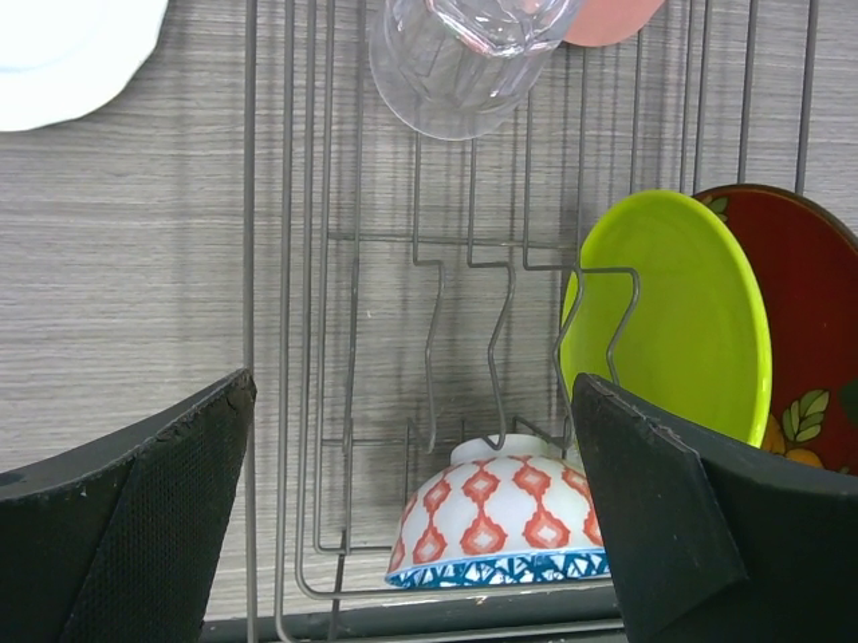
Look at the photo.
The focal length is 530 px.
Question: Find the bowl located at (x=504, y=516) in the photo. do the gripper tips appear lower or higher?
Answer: higher

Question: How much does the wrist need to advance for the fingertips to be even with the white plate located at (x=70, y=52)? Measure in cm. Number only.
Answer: 18.0

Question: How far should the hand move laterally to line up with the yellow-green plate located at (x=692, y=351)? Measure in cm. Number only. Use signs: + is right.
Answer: +10.7

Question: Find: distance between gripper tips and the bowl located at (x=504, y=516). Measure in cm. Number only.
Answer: 8.0

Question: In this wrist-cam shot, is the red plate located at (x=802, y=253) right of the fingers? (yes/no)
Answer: yes

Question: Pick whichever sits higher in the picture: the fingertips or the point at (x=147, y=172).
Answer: the point at (x=147, y=172)

